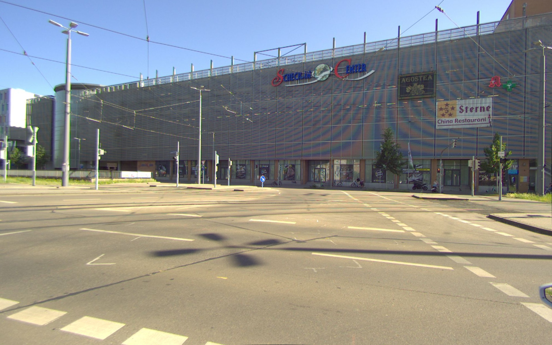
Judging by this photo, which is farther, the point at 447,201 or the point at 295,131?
the point at 295,131

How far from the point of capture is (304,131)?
170ft

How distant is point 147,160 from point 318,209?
66054mm

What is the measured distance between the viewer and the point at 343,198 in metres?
17.3

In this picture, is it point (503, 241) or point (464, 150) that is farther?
point (464, 150)

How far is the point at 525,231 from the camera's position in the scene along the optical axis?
778cm

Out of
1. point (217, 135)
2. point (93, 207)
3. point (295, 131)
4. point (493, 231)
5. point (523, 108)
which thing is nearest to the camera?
point (493, 231)

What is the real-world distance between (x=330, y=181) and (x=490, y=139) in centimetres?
2195

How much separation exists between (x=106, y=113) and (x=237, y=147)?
1690 inches

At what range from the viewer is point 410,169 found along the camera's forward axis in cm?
4520

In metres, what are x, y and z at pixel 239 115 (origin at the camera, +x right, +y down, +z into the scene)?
(-7.70, -11.49, 57.20)

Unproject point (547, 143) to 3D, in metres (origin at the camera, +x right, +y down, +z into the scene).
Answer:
(37.63, -4.23, 39.53)

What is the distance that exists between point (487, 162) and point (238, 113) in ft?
138

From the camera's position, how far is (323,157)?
174ft

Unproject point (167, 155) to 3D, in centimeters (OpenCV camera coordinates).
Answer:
(-2573, -418, 6558)

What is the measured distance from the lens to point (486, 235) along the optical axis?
23.1 ft

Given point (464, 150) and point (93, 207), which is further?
point (464, 150)

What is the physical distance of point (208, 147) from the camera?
60.9 meters

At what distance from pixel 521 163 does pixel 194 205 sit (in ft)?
154

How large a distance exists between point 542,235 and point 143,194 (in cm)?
1749

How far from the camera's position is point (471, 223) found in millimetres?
8800

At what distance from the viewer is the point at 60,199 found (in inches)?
496

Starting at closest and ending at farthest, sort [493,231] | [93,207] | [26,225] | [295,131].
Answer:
[26,225] < [493,231] < [93,207] < [295,131]
